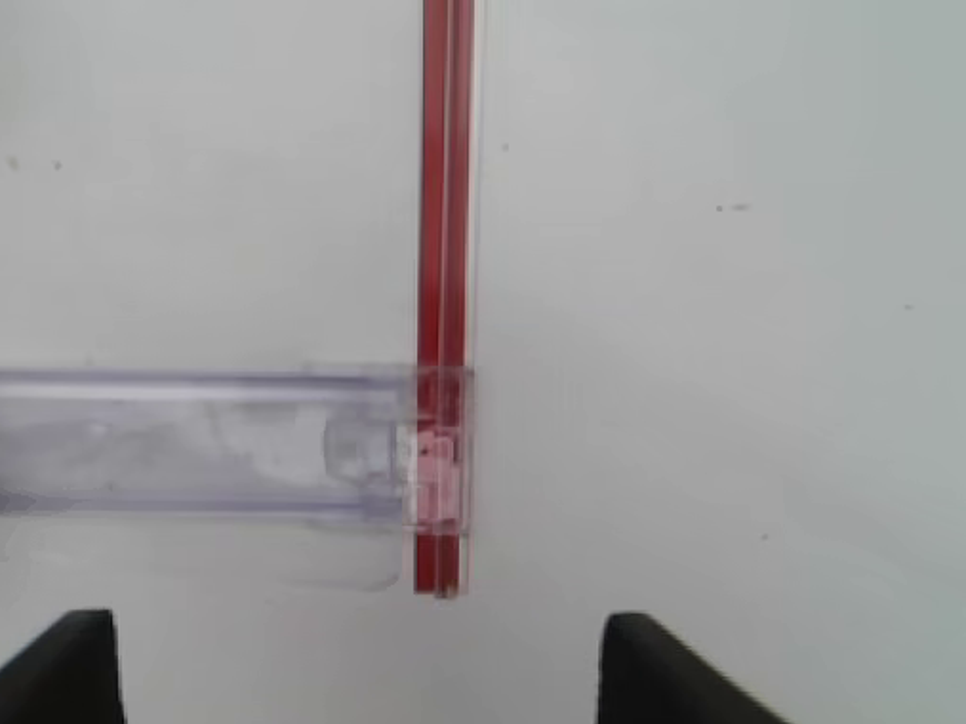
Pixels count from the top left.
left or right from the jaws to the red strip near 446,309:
Right
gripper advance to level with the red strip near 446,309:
0.096 m
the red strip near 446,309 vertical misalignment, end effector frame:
0.025 m up
